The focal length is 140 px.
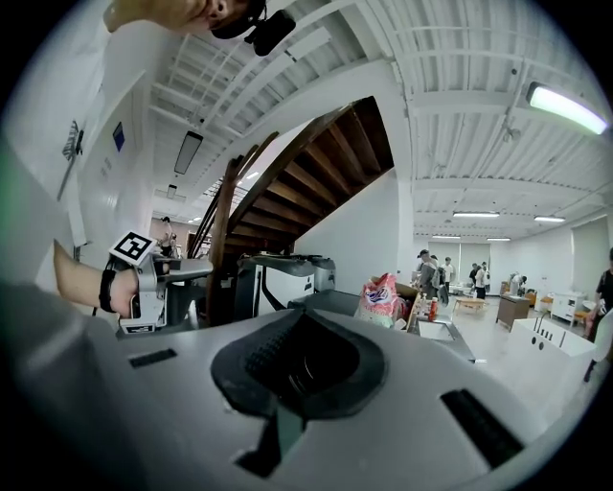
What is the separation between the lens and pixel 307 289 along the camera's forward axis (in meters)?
1.247

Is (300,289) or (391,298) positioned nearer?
(391,298)

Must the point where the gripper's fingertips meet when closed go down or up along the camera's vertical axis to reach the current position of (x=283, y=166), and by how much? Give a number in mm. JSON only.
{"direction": "up", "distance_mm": 737}

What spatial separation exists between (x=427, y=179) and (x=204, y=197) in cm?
625.6

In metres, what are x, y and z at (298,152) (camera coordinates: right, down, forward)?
(-0.070, -0.782, 1.199)

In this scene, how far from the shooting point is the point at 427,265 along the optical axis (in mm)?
2282

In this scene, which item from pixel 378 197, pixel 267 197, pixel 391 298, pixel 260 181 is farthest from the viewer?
pixel 378 197

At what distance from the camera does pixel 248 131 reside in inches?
51.27

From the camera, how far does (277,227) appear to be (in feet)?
7.077

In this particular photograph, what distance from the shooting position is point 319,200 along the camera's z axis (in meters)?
2.069

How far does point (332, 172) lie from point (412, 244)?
197.9 cm

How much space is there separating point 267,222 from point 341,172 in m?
1.220

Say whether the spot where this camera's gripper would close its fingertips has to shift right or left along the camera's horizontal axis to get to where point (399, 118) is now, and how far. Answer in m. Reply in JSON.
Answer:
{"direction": "right", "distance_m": 0.840}

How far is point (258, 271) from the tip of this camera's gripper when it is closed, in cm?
116.4

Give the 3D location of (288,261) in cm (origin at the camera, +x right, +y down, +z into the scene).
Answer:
(-14.7, 19.2, 121.1)

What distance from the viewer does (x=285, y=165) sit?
1.266 meters

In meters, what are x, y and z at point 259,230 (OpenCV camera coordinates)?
(-0.725, -0.126, 2.160)

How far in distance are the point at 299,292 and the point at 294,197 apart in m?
1.151

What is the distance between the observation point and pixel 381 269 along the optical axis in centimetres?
181.3

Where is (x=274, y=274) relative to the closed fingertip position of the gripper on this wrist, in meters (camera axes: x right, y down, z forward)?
(-0.247, 0.236, 1.016)

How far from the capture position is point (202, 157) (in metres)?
2.032

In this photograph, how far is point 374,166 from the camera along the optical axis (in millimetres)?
1744

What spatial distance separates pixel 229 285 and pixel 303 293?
1519 millimetres

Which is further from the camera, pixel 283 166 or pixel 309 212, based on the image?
pixel 309 212

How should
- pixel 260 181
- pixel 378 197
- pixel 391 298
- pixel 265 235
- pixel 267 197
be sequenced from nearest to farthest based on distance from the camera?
pixel 391 298, pixel 260 181, pixel 267 197, pixel 378 197, pixel 265 235

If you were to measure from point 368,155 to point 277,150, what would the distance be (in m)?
1.095
